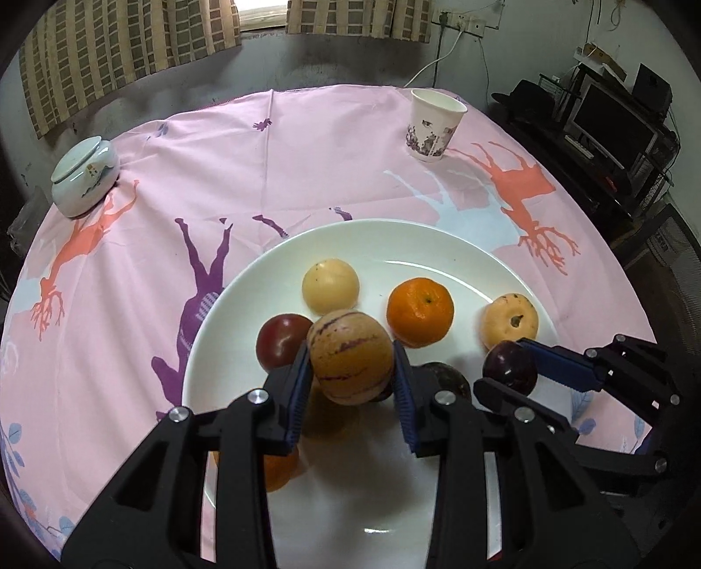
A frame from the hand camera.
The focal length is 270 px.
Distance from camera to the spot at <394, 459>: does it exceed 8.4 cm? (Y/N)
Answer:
Y
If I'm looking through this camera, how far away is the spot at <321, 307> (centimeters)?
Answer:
16.4 cm
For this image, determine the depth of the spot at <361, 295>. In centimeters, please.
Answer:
19.5 cm
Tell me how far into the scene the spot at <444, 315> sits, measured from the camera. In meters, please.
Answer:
0.161 m
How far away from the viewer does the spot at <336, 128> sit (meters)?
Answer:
0.345 m
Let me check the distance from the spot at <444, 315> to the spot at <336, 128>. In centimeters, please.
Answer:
31.1 cm
